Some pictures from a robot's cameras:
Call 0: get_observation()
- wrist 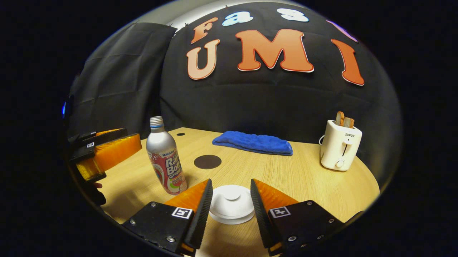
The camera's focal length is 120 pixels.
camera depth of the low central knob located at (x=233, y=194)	5.9 in
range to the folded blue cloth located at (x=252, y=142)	19.0 in
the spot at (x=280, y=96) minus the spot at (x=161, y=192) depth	10.2 in
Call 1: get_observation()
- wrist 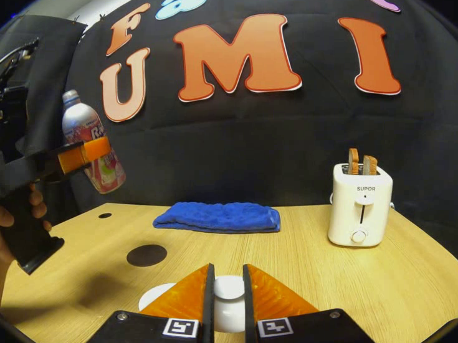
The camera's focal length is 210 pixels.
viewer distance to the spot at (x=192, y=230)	20.2 in
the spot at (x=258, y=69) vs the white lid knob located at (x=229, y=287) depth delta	14.7 in
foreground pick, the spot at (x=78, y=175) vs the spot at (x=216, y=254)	The spot at (x=216, y=254)
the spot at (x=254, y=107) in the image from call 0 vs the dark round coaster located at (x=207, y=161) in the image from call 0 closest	The dark round coaster located at (x=207, y=161) in the image from call 0
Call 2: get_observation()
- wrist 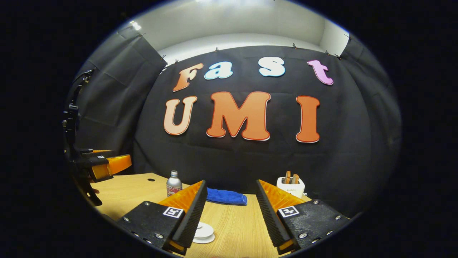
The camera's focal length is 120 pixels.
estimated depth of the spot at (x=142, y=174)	24.2 in
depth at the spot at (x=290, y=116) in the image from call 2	21.8 in
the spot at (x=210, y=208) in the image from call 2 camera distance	16.0 in
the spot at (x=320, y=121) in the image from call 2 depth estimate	19.2 in
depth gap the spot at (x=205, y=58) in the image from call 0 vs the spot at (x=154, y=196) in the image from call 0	15.6 in
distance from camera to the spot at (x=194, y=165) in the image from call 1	25.2 in
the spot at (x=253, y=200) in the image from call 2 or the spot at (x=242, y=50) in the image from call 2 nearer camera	The spot at (x=253, y=200) in the image from call 2
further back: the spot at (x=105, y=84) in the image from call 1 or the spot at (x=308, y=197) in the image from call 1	The spot at (x=105, y=84) in the image from call 1
